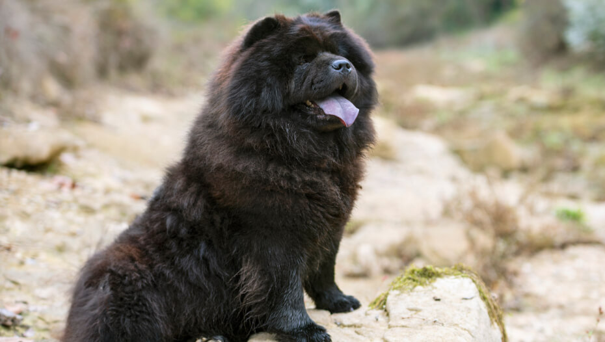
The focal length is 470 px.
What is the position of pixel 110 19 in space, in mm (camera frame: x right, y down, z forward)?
(-5595, -4421, 13602)

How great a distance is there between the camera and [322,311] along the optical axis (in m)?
3.46

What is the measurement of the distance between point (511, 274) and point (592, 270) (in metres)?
1.51

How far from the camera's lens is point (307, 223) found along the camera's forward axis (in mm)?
2852

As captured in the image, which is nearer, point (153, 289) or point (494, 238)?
point (153, 289)

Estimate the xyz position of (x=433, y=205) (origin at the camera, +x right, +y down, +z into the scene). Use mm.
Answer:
(2281, 606, 8133)

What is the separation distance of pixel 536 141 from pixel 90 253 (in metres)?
11.5

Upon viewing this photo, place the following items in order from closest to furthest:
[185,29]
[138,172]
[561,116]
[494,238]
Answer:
[494,238]
[138,172]
[561,116]
[185,29]

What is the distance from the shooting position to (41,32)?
9.00m

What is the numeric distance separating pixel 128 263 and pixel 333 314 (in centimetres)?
150

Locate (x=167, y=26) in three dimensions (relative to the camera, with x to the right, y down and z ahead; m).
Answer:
(-5.27, -5.63, 18.25)

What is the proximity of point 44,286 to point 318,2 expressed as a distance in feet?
113

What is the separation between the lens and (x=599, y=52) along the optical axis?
1524 cm

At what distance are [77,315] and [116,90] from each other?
37.1 feet

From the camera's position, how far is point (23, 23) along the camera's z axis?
8.05 meters

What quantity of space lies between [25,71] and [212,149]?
694 cm

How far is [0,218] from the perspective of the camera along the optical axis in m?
4.57

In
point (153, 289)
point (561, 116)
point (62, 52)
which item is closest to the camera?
point (153, 289)

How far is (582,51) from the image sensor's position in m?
15.7

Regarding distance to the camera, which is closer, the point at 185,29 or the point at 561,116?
the point at 561,116

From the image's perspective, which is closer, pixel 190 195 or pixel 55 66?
pixel 190 195

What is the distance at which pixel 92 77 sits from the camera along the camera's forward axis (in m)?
11.5

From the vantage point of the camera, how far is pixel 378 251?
6168 millimetres
